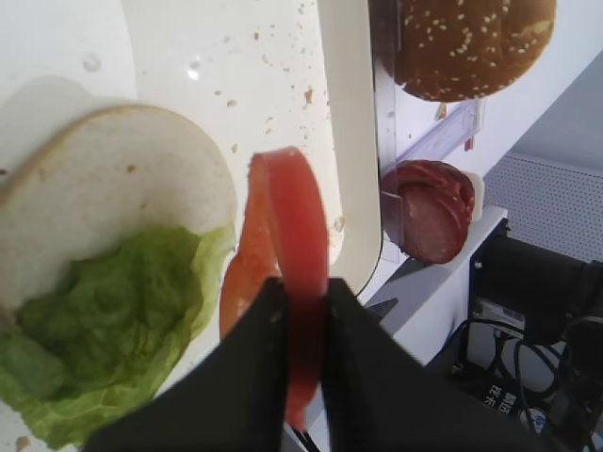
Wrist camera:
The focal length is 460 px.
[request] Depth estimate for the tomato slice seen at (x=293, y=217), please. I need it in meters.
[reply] about 0.107 meters
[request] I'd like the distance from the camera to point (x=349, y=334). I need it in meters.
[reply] about 0.086 meters
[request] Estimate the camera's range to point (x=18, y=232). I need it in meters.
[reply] about 0.138 meters
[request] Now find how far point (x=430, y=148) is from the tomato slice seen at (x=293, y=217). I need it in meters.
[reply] about 0.275 meters
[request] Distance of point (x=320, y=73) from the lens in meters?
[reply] about 0.239 meters
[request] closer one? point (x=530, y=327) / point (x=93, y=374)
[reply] point (x=93, y=374)
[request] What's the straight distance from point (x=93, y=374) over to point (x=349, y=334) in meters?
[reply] about 0.108 meters
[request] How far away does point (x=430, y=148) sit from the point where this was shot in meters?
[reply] about 0.358 meters
